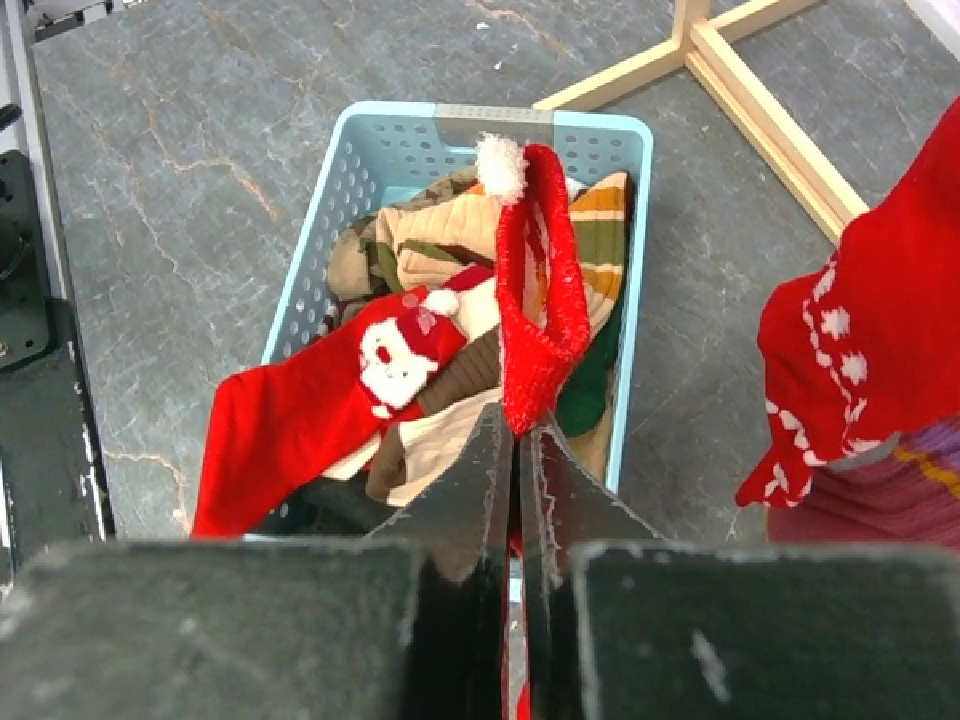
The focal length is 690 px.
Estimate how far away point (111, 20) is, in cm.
63.9
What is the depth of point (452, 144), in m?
0.48
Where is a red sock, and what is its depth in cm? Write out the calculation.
Pixel: (296, 415)
Opposite edges: (202, 478), (447, 314)
Size in pixels = sqrt((447 - 202)^2 + (478 - 314)^2) = 295 px
Actual size ≈ 15.5 cm
Depth = focal length * actual size / size in pixels = 690 * 15.5 / 295 = 36.3 cm
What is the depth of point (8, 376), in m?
0.50
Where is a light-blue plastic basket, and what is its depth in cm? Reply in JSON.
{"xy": [400, 140], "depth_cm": 47.9}
